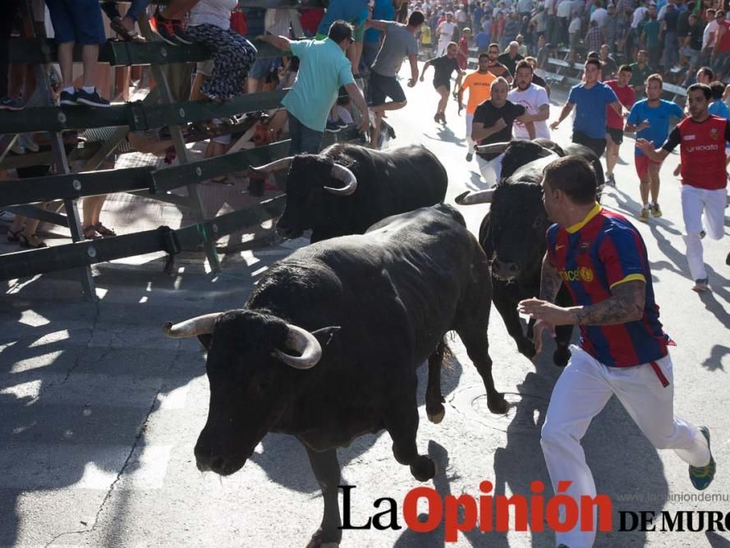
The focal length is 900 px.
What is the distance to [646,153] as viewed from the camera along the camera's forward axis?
374 inches

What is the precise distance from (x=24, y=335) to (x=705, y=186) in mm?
7593

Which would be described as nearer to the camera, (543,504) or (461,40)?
(543,504)

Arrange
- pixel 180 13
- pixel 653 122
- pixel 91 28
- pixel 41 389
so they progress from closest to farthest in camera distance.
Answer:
pixel 41 389 → pixel 91 28 → pixel 180 13 → pixel 653 122

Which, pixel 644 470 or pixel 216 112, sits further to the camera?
pixel 216 112

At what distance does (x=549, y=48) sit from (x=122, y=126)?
974 inches

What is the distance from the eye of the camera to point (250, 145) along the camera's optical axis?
13554 mm

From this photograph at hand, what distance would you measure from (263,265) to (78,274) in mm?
2070

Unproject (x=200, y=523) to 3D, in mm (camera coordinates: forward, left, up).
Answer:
(5144, 935, -1421)

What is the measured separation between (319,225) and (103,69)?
3719 millimetres

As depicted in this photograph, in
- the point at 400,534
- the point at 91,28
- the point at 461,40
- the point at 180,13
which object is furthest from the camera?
the point at 461,40

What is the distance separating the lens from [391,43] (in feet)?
47.3

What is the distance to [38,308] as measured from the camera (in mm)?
8366

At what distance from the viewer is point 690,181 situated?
10.6 metres

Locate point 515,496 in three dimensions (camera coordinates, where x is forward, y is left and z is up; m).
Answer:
(5.57, -0.93, -1.37)

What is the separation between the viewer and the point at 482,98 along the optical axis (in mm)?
17282

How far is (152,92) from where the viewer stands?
10405 millimetres

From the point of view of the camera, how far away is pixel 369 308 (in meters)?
4.99

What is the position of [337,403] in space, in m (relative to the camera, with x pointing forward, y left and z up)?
(4.73, 0.14, -0.68)

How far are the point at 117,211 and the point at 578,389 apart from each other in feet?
27.5

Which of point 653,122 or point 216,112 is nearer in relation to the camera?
point 216,112

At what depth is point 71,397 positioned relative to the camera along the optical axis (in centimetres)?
666

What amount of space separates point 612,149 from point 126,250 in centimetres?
983
